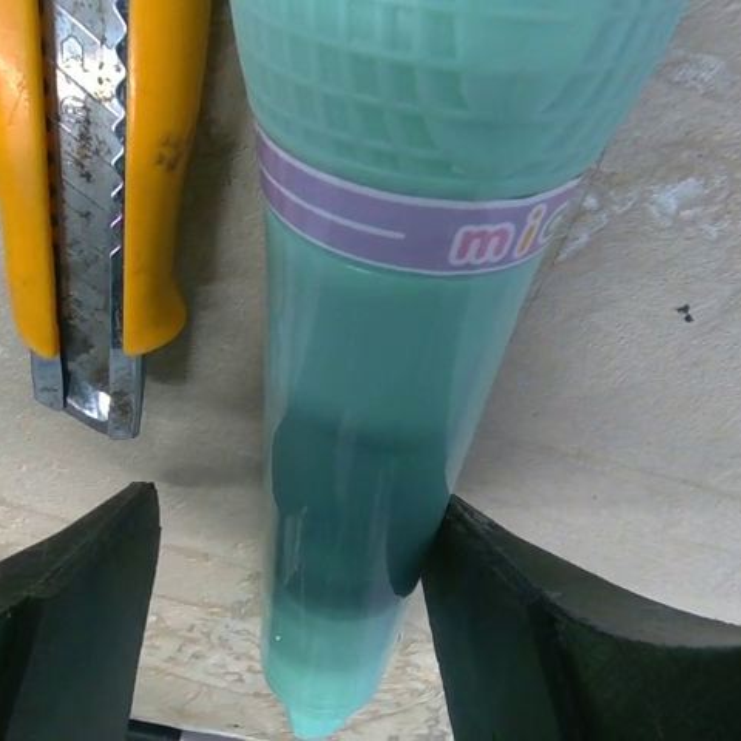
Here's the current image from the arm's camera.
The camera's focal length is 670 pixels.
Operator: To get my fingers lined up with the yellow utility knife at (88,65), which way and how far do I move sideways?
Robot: left 2.4cm
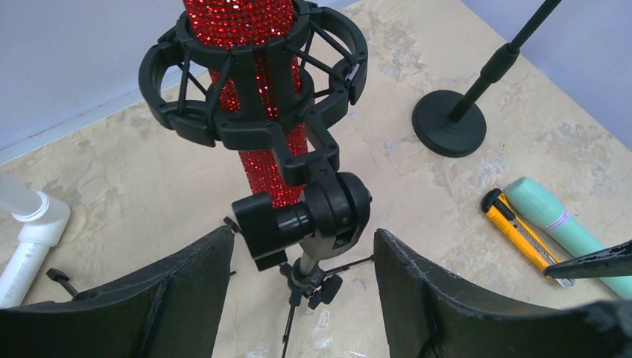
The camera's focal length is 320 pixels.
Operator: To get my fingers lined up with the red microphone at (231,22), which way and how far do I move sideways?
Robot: left 2.2cm
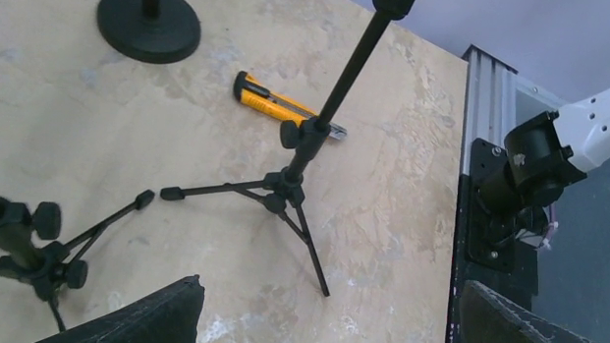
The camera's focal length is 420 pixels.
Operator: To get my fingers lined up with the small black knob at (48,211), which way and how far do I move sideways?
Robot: left 16.1cm
